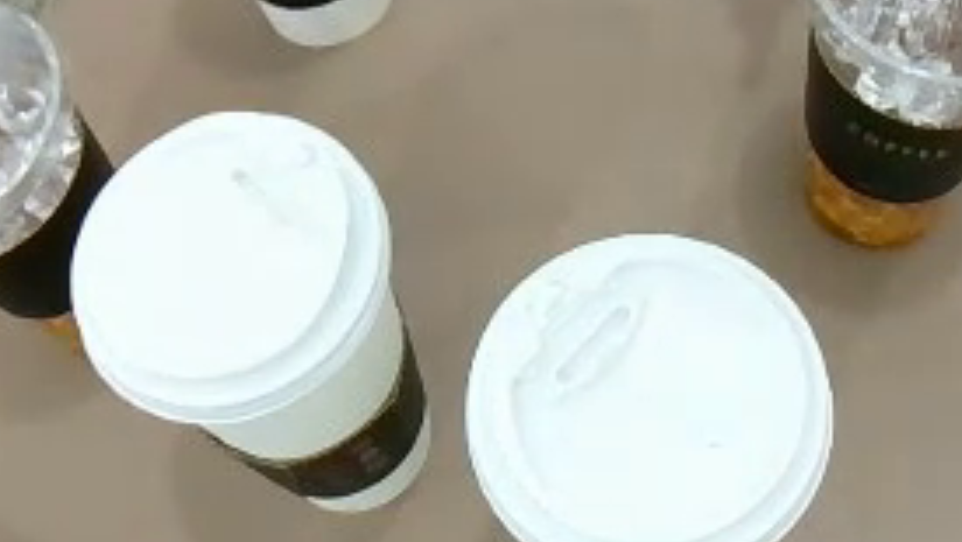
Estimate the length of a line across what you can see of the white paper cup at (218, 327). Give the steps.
Real span ≈ 7.8 cm
Opposite edges: (88, 356), (389, 291)
Span in the image = √((389 - 88)² + (356 - 291)²) = 308 px
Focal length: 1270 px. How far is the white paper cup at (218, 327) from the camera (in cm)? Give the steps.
Depth = focal length × real span / span in the image = 1270 × 7.8 / 308 = 32.2 cm
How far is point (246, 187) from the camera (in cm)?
31.4
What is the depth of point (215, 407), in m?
0.31
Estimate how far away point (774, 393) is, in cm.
28.4
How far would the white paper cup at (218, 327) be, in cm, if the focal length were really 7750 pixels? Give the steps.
Depth = focal length × real span / span in the image = 7750 × 7.8 / 308 = 196.3 cm
